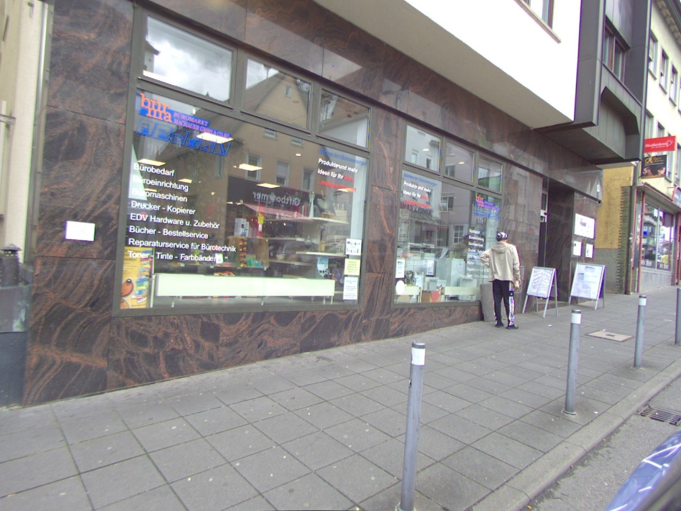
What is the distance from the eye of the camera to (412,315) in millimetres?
6757

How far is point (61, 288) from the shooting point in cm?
348

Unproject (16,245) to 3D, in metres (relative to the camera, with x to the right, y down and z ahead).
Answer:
(-2.76, -0.08, 3.46)

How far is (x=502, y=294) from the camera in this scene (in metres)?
7.89

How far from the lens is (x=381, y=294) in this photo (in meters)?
6.20

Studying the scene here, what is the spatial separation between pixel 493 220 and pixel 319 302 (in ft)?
15.9

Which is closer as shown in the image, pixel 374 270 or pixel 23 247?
pixel 23 247

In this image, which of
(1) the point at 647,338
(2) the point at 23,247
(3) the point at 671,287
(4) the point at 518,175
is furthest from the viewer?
(3) the point at 671,287

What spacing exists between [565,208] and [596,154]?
60.6 inches

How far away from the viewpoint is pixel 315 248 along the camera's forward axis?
20.7 feet

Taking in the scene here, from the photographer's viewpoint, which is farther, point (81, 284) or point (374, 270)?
point (374, 270)

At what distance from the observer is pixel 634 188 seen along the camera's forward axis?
14669 millimetres

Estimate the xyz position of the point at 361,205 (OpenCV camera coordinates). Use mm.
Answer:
(295, -707, 6198)

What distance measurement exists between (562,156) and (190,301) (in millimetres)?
9352

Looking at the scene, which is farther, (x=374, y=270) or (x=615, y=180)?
(x=615, y=180)

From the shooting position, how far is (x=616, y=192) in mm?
14938

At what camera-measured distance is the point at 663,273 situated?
17.8 metres

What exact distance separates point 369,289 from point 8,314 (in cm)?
414

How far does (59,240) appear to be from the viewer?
3.42 meters

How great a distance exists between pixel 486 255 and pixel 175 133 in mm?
5906

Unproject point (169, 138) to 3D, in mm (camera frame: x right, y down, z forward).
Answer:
(-1682, -1110, 4051)

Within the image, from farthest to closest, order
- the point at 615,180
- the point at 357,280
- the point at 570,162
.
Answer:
the point at 615,180 > the point at 570,162 > the point at 357,280

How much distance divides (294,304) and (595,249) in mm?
10742
